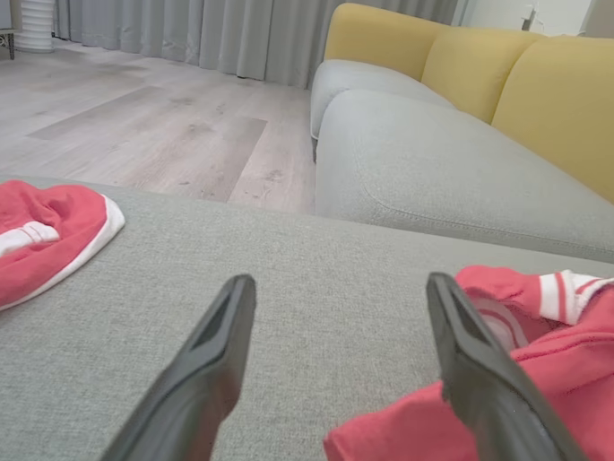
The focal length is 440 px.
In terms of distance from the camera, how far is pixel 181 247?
1.093ft

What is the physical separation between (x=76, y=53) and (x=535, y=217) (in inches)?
130.85

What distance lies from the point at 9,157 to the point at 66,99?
803 mm

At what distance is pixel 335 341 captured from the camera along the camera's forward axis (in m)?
0.258

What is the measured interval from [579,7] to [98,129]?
1.955 meters

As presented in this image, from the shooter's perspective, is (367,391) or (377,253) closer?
(367,391)

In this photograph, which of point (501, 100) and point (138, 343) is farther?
point (501, 100)

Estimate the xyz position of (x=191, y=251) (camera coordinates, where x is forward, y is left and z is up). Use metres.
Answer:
(0.330, 0.084, -0.016)

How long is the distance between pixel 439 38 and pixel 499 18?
0.359 meters

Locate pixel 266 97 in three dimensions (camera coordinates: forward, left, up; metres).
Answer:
(2.933, 0.256, 0.864)

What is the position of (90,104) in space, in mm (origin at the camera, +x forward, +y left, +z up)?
(2044, 960, 560)

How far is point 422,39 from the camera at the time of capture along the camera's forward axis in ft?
8.581

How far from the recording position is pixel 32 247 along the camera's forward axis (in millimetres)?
284

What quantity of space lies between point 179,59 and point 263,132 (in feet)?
5.946

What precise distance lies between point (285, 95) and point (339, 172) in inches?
95.05

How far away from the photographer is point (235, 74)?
3.558 metres

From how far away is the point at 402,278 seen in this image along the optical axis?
33.7 centimetres

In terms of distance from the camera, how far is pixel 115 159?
1.504 m

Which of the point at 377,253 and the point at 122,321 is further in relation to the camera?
the point at 377,253

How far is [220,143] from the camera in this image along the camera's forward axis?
1.843 metres

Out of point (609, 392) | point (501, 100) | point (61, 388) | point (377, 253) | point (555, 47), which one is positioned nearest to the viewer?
point (609, 392)

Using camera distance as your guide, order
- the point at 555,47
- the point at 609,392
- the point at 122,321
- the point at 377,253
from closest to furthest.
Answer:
1. the point at 609,392
2. the point at 122,321
3. the point at 377,253
4. the point at 555,47

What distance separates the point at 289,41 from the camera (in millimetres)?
3480
